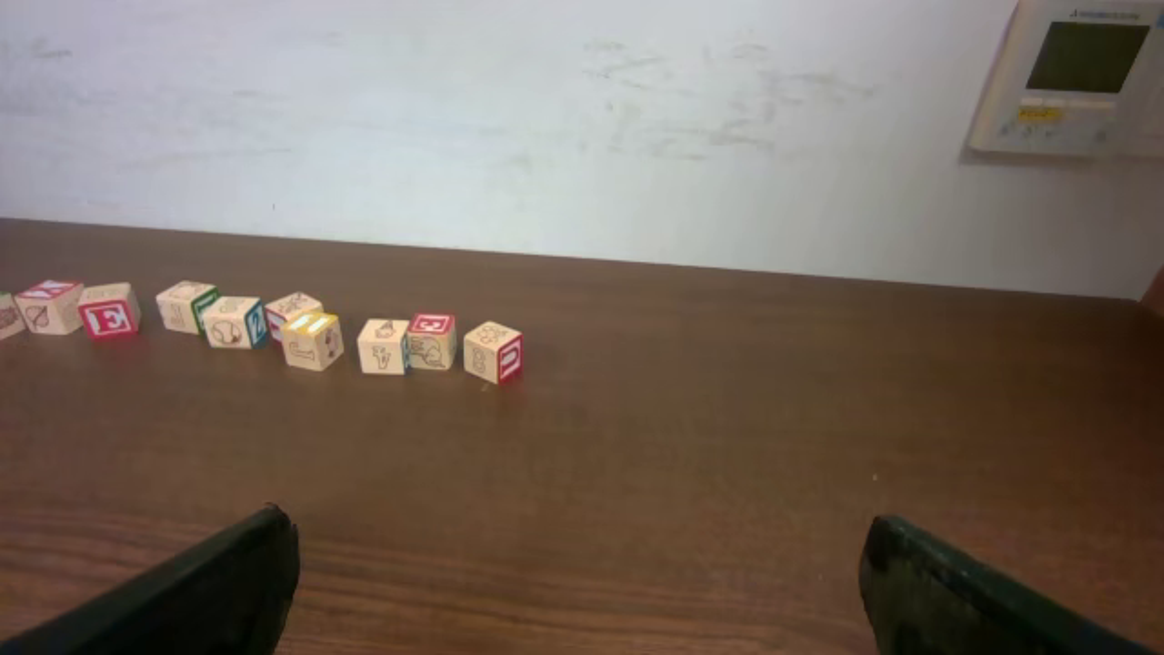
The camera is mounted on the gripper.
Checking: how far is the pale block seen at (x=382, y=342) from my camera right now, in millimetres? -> Its depth is about 413 mm.
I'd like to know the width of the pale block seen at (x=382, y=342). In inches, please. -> I'd estimate 1.3 in.
